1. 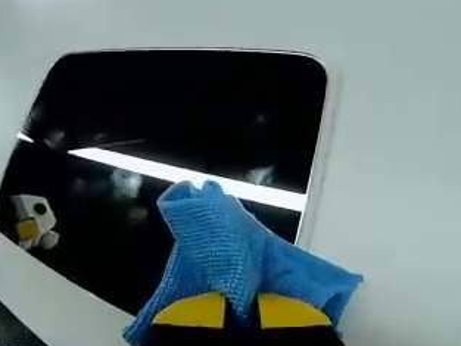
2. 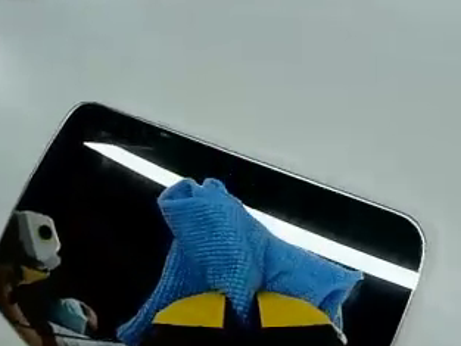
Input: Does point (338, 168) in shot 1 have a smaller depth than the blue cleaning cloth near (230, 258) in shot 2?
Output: No
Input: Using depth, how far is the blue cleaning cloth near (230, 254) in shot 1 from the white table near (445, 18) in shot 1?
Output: 19.2cm
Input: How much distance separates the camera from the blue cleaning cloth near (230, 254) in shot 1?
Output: 10.3cm
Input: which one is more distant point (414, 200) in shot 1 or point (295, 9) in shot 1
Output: Point (295, 9) in shot 1
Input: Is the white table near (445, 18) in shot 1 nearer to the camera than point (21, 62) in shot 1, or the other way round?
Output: The white table near (445, 18) in shot 1
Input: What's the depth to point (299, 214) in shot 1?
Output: 13.4cm
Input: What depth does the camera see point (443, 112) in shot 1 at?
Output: 13.1cm
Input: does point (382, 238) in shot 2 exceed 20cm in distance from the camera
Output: No
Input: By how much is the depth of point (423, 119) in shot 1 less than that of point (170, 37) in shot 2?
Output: 8.0cm
